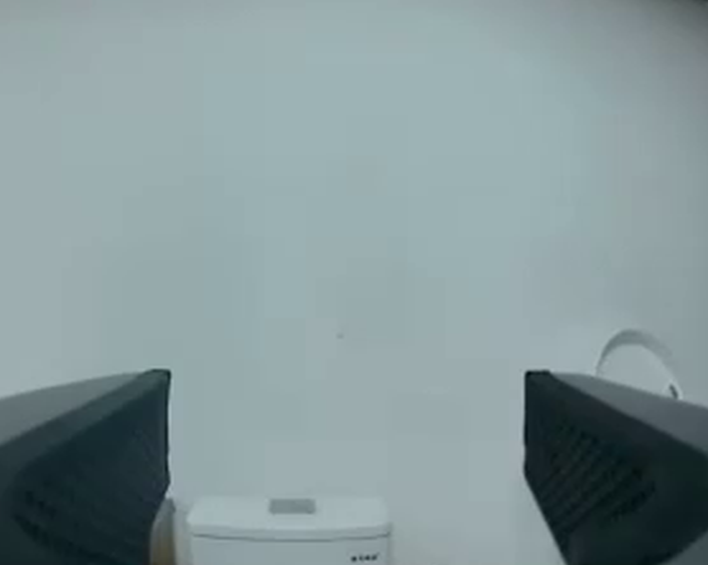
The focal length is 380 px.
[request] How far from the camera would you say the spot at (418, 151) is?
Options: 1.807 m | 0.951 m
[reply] 0.951 m
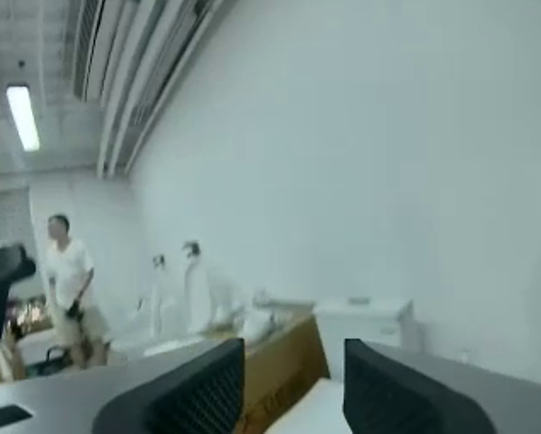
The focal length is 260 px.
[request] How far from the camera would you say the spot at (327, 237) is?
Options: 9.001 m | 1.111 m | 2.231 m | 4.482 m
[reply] 1.111 m
